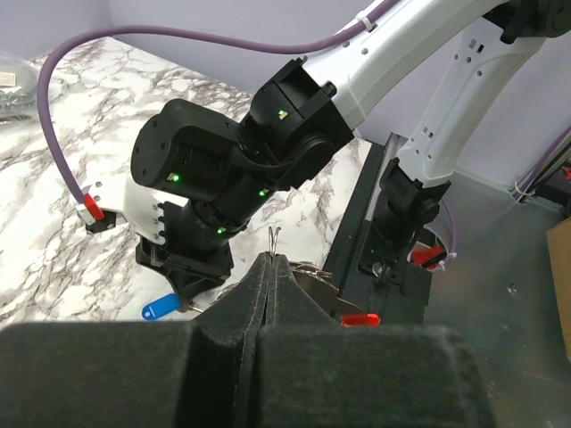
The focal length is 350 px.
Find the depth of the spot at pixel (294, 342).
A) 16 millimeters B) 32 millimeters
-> B) 32 millimeters
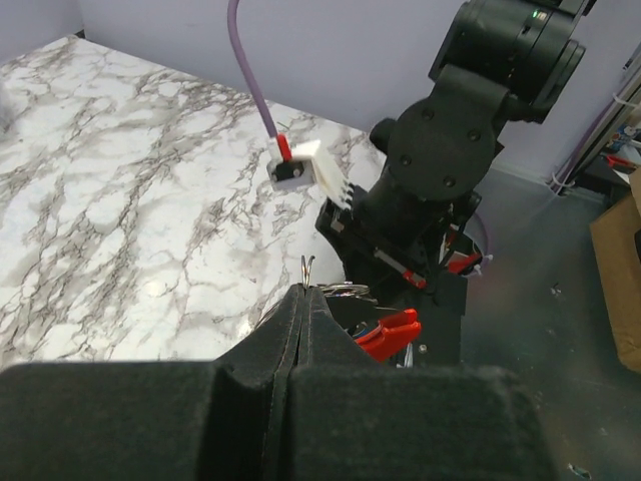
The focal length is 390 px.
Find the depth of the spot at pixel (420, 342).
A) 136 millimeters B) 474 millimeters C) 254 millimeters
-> B) 474 millimeters
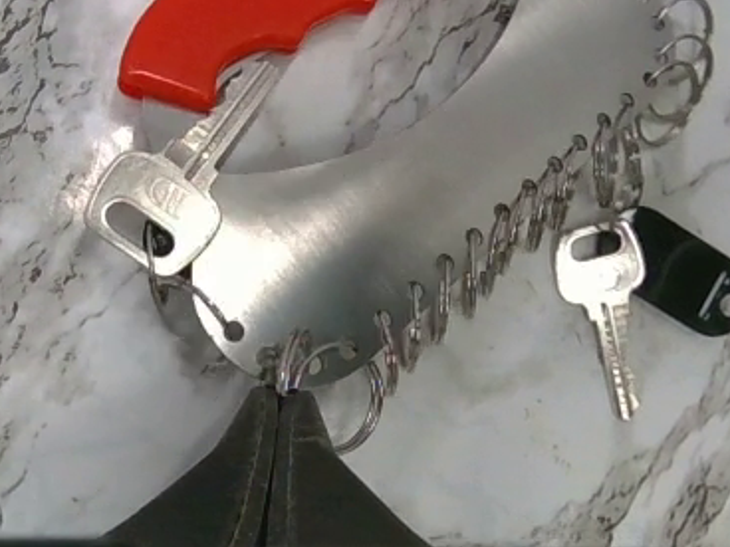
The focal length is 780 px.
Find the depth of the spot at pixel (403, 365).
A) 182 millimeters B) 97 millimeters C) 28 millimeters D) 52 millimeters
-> A) 182 millimeters
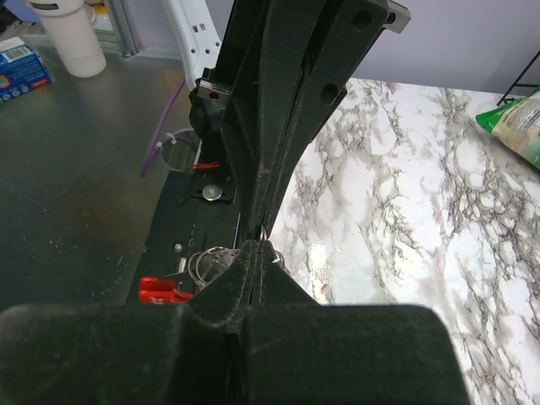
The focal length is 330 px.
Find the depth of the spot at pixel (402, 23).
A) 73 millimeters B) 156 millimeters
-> B) 156 millimeters
